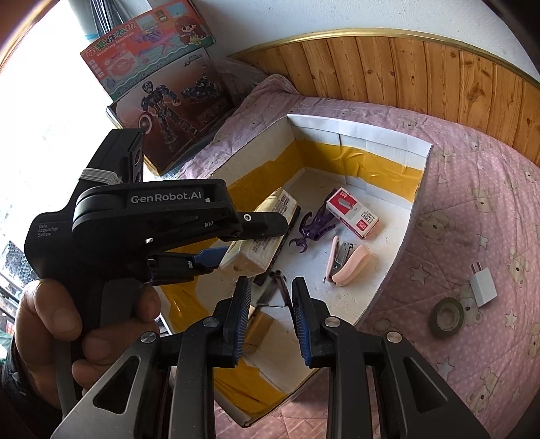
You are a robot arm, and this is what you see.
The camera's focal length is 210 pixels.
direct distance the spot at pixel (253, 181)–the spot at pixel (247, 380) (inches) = 10.2
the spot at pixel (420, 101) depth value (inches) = 13.8
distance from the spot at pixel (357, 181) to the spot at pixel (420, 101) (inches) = 14.3
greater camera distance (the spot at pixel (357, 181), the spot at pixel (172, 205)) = spot at pixel (357, 181)
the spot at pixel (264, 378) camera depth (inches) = 7.7
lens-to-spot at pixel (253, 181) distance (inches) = 11.9
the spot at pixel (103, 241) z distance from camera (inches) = 2.9
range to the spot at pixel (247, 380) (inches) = 6.2
